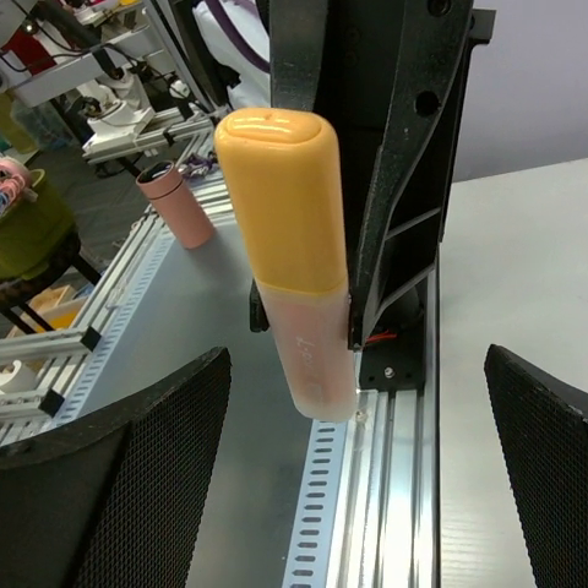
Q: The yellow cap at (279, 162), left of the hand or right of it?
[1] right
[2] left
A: 2
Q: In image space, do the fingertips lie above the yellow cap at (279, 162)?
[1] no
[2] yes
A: 1
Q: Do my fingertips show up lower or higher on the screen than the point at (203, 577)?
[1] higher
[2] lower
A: 1
